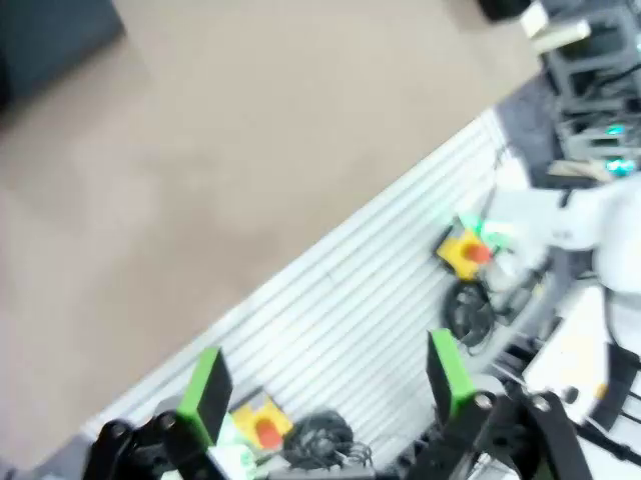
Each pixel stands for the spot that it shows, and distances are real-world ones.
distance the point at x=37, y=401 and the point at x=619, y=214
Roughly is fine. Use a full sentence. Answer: The estimated distance from the point at x=619, y=214 to the point at x=37, y=401 is 896 millimeters.
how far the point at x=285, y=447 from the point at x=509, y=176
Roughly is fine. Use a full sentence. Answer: In the real scene, the point at x=285, y=447 and the point at x=509, y=176 are separated by 752 millimeters, point to point.
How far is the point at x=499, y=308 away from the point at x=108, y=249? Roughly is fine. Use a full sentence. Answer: The actual distance between the point at x=499, y=308 and the point at x=108, y=249 is close to 809 millimeters.
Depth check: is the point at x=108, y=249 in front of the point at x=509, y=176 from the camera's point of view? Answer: yes
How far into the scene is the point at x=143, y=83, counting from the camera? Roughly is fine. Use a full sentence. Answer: The point at x=143, y=83 appears at a camera distance of 345 millimeters.
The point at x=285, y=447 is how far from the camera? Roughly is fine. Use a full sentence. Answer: The camera is separated from the point at x=285, y=447 by 618 millimeters.
